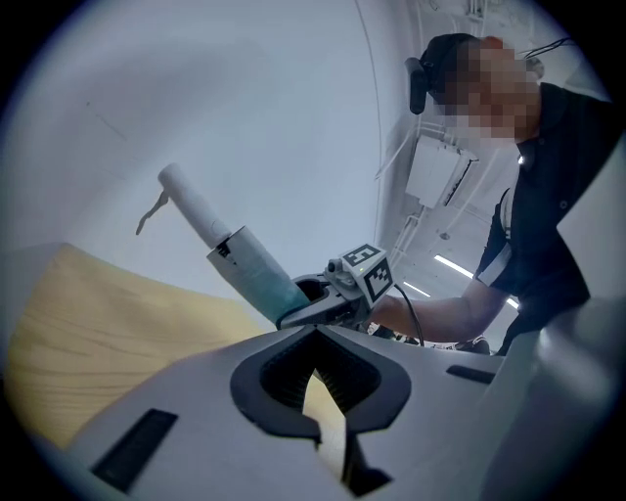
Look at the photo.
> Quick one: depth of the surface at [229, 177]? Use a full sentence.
Along the camera's viewing axis, the surface at [229, 177] is 0.345 metres out.
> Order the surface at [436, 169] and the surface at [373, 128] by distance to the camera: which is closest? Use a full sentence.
Of the surface at [373, 128] and the surface at [436, 169], the one nearer the lens is the surface at [373, 128].
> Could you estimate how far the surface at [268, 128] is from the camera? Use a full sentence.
From the viewpoint of this photo, the surface at [268, 128] is 0.349 metres away.
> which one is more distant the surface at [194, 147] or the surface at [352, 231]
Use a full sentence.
Between the surface at [194, 147] and the surface at [352, 231], the greater distance from the camera belongs to the surface at [352, 231].
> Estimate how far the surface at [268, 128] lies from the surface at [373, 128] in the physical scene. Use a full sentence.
In the real scene, the surface at [373, 128] and the surface at [268, 128] are separated by 0.795 metres, point to point.
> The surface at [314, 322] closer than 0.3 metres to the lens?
yes
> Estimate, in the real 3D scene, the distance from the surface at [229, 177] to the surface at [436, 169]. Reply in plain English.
Straight-line distance, the surface at [229, 177] to the surface at [436, 169]: 2.044 metres.
